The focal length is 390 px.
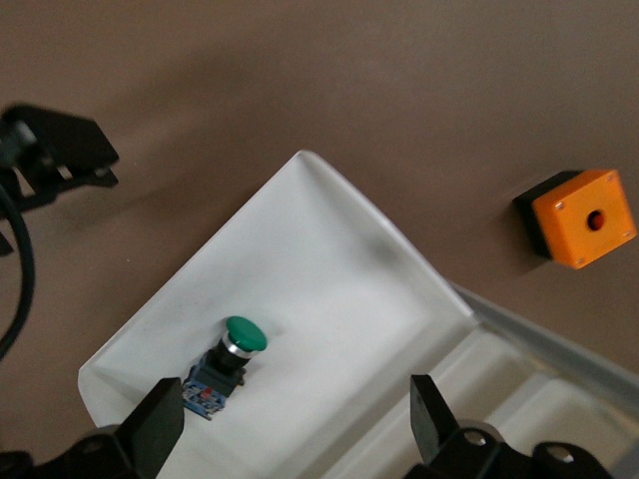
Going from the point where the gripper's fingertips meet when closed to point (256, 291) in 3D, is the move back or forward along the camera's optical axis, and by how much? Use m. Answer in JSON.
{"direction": "forward", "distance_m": 0.164}

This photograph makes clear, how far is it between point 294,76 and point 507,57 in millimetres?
226

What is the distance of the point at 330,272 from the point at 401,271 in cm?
6.4

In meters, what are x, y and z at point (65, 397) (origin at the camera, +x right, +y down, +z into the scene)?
(-0.269, 0.165, 0.402)

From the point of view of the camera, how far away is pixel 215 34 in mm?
358

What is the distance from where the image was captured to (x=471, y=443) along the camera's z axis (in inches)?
3.97

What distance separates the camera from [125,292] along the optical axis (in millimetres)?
390

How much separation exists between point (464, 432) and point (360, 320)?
0.241 meters

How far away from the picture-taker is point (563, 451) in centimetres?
9.4

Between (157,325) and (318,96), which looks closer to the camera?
(157,325)

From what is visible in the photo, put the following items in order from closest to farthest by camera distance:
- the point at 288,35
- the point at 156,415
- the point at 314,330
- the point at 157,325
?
the point at 156,415
the point at 157,325
the point at 314,330
the point at 288,35

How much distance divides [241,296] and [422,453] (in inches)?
8.77

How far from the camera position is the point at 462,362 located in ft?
1.006

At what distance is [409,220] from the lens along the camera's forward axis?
0.419m

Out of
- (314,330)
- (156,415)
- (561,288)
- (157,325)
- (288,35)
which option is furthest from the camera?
(561,288)

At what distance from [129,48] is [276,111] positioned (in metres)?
0.143

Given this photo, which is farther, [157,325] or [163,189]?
[163,189]

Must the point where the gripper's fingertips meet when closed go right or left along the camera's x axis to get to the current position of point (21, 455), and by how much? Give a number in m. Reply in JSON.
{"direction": "left", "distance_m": 0.066}

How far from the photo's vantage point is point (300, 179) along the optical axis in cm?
31.7

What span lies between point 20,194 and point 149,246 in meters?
0.166

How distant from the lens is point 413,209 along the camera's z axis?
41.8cm

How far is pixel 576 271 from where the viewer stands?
1.509 feet

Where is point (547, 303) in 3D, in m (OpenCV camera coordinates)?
(0.273, 0.076, 0.463)

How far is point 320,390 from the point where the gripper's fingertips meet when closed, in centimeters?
20.2

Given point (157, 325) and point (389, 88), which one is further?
point (389, 88)

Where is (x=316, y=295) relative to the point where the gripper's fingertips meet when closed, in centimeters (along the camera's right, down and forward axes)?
(0.6, -1.2, 17.4)

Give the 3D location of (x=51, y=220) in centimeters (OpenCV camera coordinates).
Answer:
(-26.0, -2.0, 36.8)
